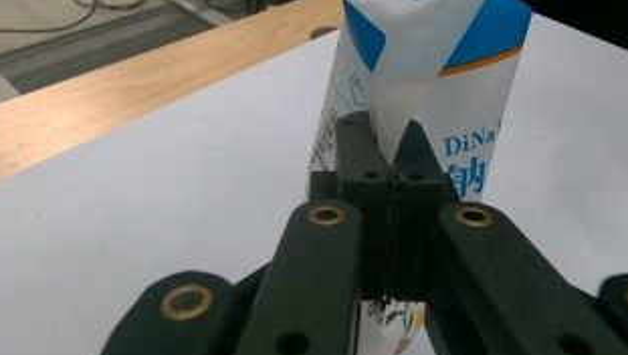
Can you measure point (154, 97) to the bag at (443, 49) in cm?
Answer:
29.8 centimetres
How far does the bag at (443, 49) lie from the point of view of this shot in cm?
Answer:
9.2 centimetres
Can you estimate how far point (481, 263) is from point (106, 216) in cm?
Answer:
21.9 centimetres
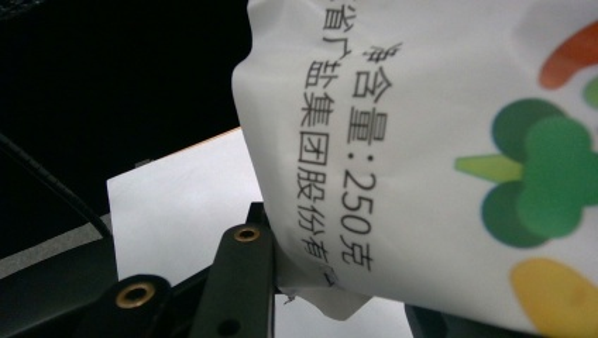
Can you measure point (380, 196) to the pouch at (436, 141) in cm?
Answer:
1.5 centimetres
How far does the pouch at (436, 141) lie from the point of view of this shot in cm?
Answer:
5.5 centimetres
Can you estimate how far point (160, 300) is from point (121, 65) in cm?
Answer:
83.6 centimetres
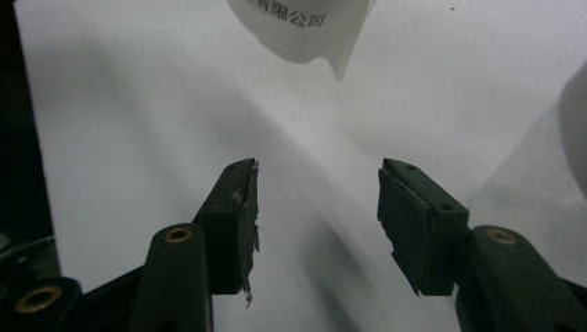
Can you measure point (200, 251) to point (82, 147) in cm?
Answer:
15.5 centimetres
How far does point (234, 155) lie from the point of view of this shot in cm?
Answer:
16.7 centimetres
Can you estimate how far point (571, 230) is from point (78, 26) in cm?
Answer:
36.2 centimetres
